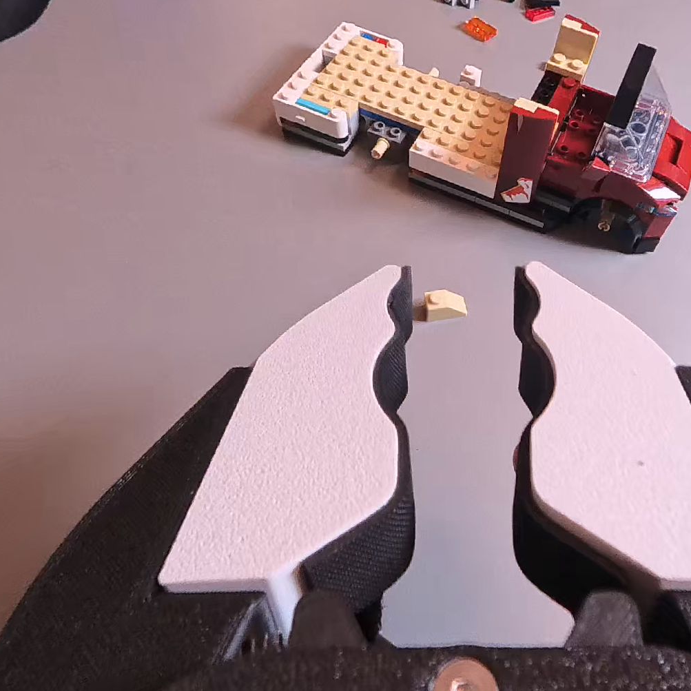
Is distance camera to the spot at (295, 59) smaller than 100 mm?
Nope

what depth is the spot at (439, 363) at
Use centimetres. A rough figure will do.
Approximately 21 cm

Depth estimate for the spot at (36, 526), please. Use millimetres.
Approximately 198 mm

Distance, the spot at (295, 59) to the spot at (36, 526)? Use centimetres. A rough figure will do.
Approximately 23 cm

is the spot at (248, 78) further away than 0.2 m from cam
Yep

